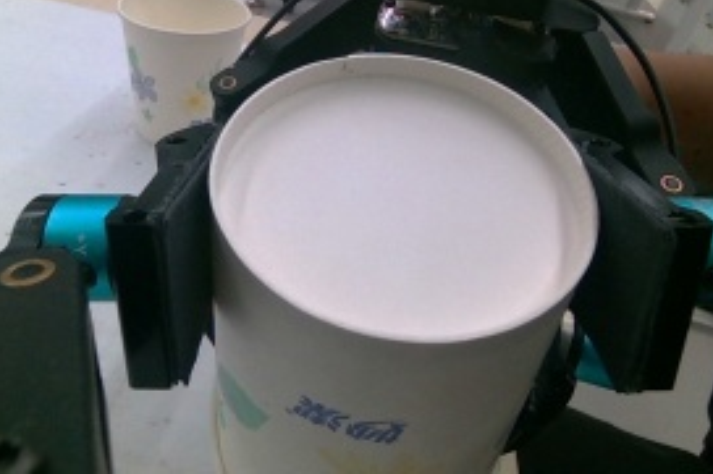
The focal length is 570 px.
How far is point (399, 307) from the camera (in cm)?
6.8
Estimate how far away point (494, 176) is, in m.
0.08
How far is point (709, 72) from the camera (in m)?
0.24
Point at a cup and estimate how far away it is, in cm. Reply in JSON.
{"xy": [404, 174], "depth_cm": 8.2}
